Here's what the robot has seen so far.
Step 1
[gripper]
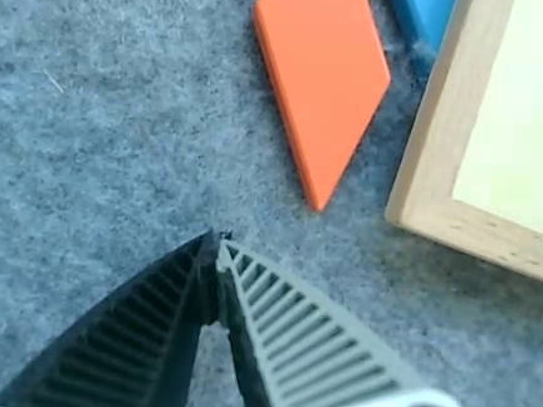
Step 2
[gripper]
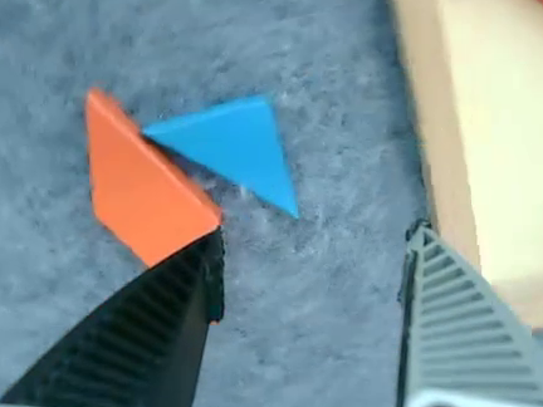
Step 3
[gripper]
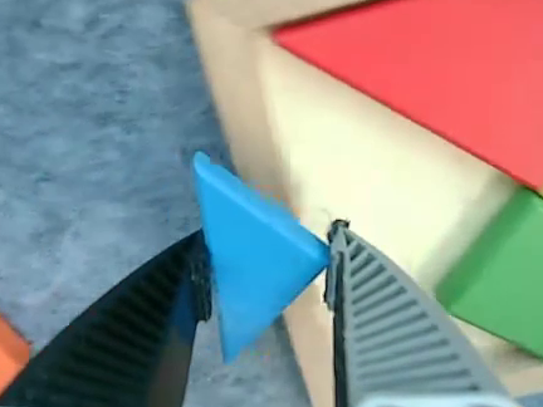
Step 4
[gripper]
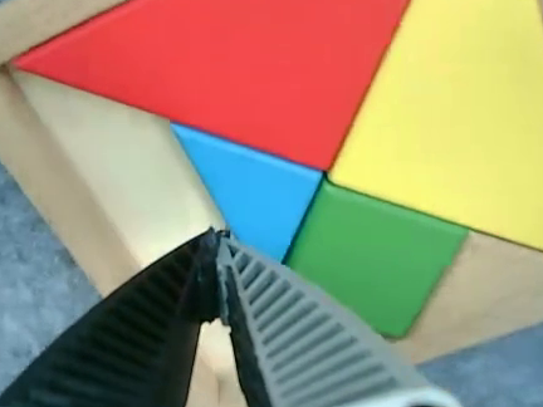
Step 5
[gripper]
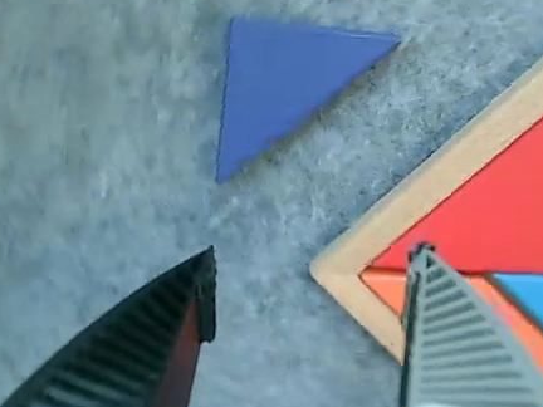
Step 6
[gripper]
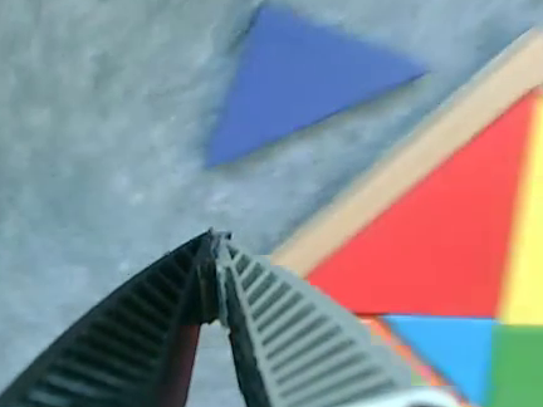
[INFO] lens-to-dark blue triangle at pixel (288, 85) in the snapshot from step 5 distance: 15 cm
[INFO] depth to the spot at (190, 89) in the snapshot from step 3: 12 cm
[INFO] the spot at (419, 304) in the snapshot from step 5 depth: 10 cm
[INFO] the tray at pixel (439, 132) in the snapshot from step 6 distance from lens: 15 cm
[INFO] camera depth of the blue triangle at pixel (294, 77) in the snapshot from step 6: 15 cm
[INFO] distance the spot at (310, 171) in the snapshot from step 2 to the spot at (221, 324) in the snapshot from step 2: 6 cm
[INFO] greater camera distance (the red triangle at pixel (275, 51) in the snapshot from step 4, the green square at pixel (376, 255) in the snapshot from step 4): the green square
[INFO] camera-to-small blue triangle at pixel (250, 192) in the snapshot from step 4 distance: 12 cm
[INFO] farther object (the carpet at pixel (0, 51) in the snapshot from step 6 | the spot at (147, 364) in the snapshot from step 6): the carpet at pixel (0, 51) in the snapshot from step 6
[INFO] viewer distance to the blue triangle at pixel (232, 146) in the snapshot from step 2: 15 cm
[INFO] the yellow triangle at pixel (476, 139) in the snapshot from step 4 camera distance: 12 cm
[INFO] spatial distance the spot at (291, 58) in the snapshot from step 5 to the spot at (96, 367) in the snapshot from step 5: 10 cm
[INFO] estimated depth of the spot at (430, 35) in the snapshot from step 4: 11 cm
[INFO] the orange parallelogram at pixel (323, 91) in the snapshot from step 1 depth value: 13 cm
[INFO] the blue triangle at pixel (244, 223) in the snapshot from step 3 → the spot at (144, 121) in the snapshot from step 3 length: 3 cm
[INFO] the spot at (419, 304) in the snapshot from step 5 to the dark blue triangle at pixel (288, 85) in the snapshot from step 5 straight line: 8 cm
